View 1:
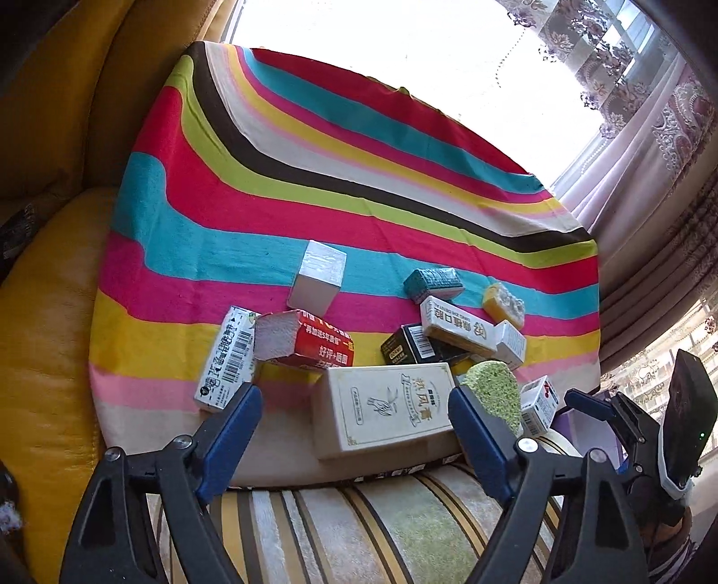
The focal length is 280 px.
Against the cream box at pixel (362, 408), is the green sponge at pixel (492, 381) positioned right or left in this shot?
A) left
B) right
B)
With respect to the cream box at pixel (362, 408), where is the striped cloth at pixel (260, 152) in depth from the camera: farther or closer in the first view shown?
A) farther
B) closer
A)
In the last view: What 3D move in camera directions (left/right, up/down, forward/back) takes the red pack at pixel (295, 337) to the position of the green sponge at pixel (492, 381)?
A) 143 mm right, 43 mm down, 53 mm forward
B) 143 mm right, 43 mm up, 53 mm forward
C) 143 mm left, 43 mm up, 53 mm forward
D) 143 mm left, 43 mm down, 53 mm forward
A)
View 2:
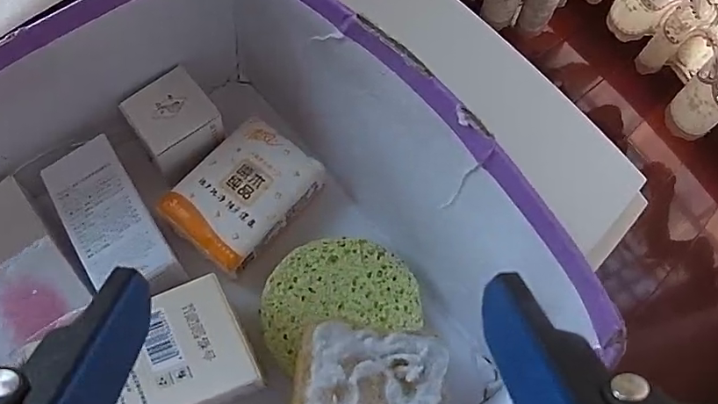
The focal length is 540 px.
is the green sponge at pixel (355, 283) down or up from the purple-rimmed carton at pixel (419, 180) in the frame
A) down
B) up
A)
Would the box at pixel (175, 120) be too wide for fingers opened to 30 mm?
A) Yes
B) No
A)
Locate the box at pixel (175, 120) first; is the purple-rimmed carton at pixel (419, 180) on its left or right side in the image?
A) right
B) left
A)
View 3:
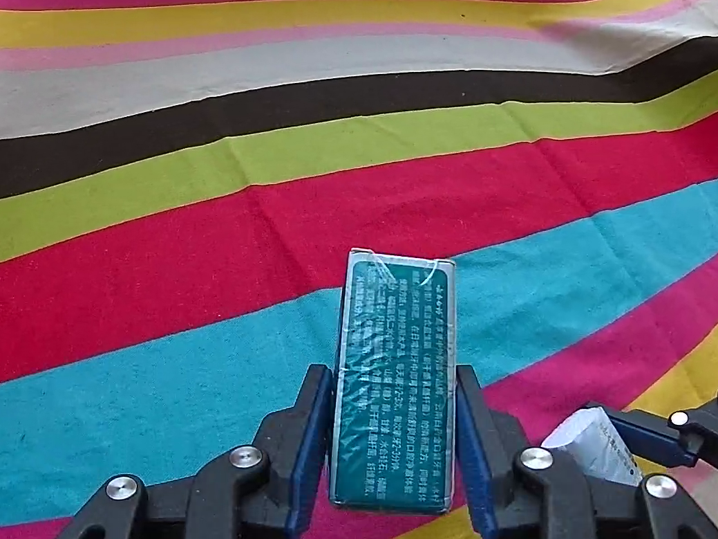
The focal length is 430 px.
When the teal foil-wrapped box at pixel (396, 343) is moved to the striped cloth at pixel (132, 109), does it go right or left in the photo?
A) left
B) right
A)
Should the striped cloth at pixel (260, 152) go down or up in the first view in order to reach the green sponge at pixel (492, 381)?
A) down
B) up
A)
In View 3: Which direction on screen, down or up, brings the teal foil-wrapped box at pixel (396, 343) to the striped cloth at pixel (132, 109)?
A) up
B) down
A)
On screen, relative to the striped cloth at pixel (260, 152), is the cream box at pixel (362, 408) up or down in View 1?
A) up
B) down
B)
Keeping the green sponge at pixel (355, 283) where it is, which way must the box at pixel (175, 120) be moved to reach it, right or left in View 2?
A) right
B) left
A)
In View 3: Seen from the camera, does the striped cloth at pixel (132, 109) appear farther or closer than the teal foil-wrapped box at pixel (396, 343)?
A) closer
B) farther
B)
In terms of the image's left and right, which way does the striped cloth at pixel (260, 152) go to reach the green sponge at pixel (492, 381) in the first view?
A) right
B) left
A)
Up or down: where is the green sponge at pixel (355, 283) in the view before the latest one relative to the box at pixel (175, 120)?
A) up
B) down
B)
